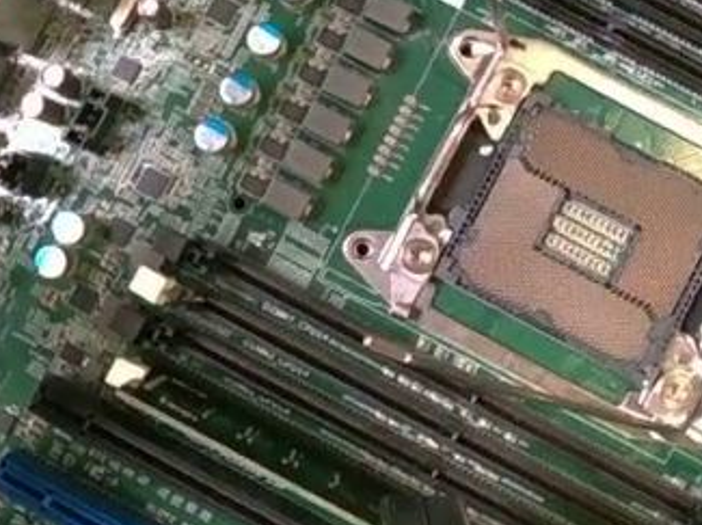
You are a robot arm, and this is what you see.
How far away does the surface at 508,476 sit from the point where this was shot? Answer: 20.7 cm
What's the depth to the surface at 366,115? Answer: 20.9 cm
Could you estimate how far the surface at 44,65 is from the camera? Answer: 21.2 cm
Calculate the distance from the surface at 366,115 to the surface at 502,106. Answer: 3.3 cm
i need the depth for the surface at 569,191 Answer: 20.6 cm
Give an estimate of the distance between the surface at 569,191 and the surface at 44,65. Answer: 13.5 cm
